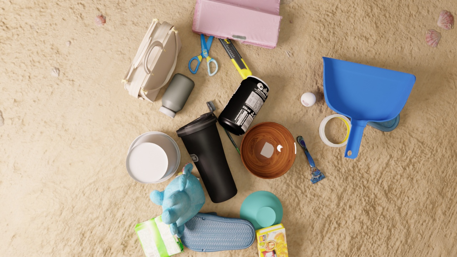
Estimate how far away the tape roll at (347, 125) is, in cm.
92.8
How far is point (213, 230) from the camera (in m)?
0.82
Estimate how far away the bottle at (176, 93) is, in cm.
84.4
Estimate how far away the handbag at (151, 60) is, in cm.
76.9
